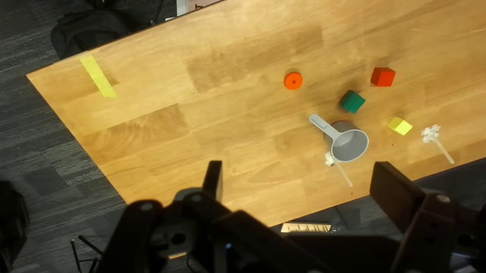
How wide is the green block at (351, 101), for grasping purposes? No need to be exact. 4 centimeters.
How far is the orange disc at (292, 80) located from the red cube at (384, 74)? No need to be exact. 19 centimeters.
